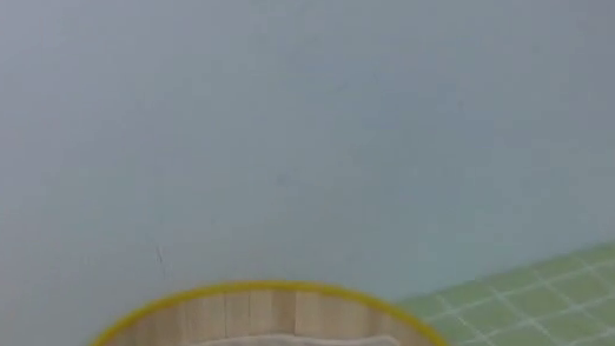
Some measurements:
the spot at (58, 38) further than 1400 millimeters from cam
no
the spot at (516, 34) further than 2000 millimeters from cam
no
the spot at (255, 46) further than 1000 millimeters from cam
no
the spot at (204, 82) further than 1300 millimeters from cam
no
